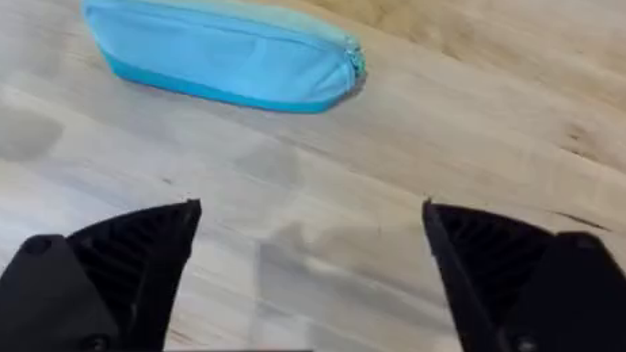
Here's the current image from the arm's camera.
[request] Find the distance between the bag seen at (222, 50) and the camera. Measure in cm. Number only.
[reply] 40.3
[request] What is the depth value of the surface at (508, 31), in cm? Number only.
[reply] 48.5
[request] Can you tell how far the surface at (65, 54) is from the camera, in cm? Number only.
[reply] 47.5
[request] Work out how far the surface at (199, 117) is from the camera's viewpoint. Measure in cm. Number only.
[reply] 47.2
[request] What's the spatial distance between the surface at (263, 194) and the bag seen at (222, 50), in cm? Number only.
[reply] 13.8
[request] From the viewpoint of this shot, is the surface at (586, 217) under 60 centimetres away?
[reply] yes
